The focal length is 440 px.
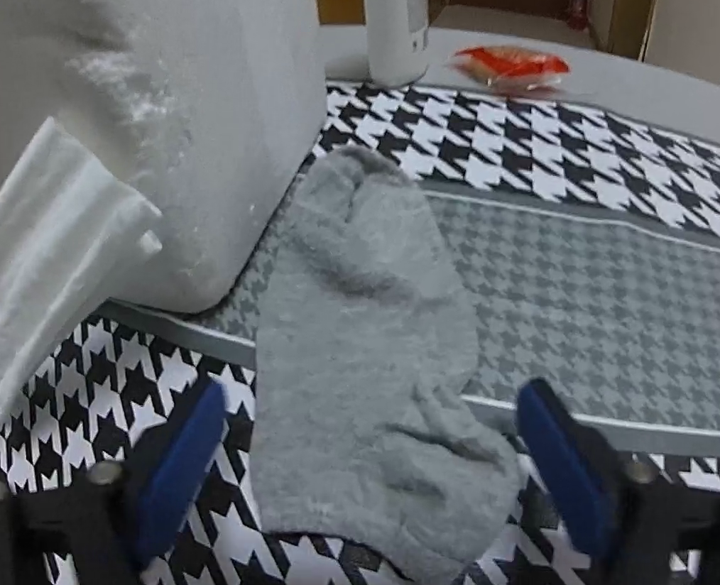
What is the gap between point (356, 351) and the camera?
15.1 cm

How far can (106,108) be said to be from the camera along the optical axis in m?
0.09

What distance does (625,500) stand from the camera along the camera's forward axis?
0.206 ft

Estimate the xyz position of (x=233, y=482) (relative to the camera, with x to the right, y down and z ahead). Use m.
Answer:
(-0.039, 0.060, 0.123)

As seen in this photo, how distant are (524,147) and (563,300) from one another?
0.11 m

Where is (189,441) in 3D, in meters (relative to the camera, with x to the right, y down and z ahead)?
(-0.038, 0.033, 0.088)

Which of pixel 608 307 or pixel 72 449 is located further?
pixel 608 307

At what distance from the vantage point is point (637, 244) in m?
0.17

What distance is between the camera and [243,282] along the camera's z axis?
0.18 meters

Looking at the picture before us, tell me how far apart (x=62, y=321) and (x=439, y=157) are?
0.19 metres

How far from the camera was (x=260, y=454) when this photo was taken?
127 millimetres

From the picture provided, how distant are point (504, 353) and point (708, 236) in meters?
0.14

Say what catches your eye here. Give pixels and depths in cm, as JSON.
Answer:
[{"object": "red packet", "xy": [512, 67], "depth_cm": 25.5}, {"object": "white cloth", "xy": [43, 265], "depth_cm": 10.7}, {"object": "foam block", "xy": [143, 67], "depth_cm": 9.8}, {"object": "grey sock", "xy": [370, 351], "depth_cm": 15.1}]

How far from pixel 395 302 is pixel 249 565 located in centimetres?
10.3

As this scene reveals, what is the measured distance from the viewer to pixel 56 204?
0.333ft

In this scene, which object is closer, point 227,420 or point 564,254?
point 227,420

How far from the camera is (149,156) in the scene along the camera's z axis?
11.1 centimetres

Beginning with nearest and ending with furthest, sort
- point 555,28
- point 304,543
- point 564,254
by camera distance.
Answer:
point 304,543
point 564,254
point 555,28
